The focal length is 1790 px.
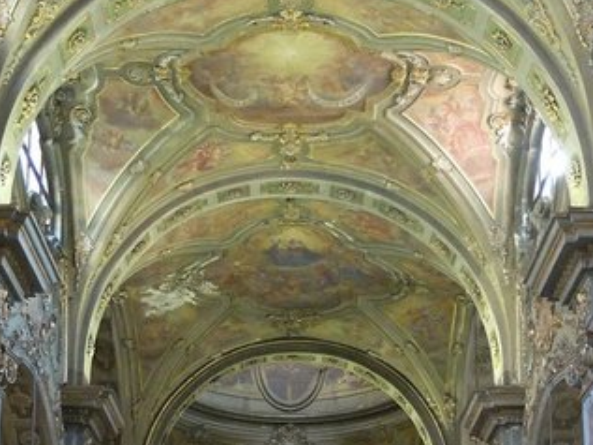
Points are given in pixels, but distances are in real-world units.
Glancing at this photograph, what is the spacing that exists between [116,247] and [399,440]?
15.1m

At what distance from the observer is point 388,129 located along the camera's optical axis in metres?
25.4

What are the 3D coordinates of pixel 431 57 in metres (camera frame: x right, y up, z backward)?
(1.76, 2.16, -23.37)

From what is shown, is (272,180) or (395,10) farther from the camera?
(272,180)

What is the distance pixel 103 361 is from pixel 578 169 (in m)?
14.3

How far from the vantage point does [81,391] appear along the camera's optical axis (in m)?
25.0

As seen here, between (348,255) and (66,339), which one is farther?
(348,255)

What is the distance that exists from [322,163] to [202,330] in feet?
22.7

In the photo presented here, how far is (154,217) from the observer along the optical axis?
87.0 feet

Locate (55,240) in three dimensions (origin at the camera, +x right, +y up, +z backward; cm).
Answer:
(-325, -24, -2404)

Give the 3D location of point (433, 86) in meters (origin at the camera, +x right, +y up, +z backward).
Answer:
(1.85, 1.84, -24.25)

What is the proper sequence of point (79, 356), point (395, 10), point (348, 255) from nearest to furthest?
point (395, 10), point (79, 356), point (348, 255)

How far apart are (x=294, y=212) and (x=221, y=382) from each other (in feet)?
39.7

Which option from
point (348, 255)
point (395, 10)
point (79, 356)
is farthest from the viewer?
point (348, 255)

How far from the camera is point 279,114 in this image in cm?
2556

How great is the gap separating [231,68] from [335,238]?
6.42 meters

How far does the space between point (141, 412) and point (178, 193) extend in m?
6.91

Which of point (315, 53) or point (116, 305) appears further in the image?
point (116, 305)

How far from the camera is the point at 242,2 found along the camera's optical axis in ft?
71.3

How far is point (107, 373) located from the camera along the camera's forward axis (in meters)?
31.7

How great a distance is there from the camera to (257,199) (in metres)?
27.8

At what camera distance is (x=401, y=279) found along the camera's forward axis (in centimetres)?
3099

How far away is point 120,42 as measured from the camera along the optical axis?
69.9 feet
